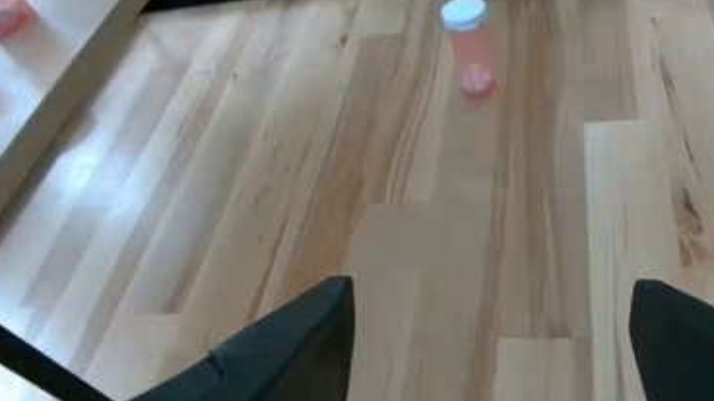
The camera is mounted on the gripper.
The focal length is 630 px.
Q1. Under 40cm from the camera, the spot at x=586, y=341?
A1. yes

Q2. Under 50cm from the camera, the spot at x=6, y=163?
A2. yes

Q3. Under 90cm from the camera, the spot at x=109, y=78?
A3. yes

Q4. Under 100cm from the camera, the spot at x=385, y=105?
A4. yes

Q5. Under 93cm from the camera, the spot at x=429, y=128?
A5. yes

